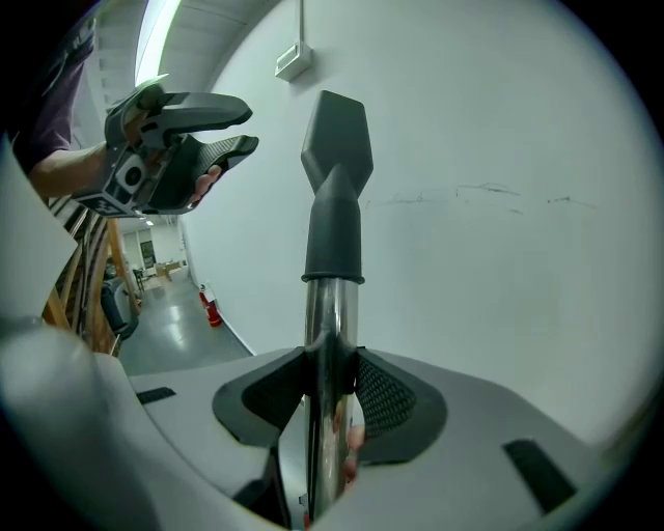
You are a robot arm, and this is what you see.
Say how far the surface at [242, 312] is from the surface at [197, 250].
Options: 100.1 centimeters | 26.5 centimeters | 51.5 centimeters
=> 100.1 centimeters
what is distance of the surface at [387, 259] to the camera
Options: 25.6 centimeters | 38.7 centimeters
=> 25.6 centimeters
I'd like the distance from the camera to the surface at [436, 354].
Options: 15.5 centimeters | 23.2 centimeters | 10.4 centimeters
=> 23.2 centimeters
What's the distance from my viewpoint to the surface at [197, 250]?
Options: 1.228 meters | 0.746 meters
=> 1.228 meters
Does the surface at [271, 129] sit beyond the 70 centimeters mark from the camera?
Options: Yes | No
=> No
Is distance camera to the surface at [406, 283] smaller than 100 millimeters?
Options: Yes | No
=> No
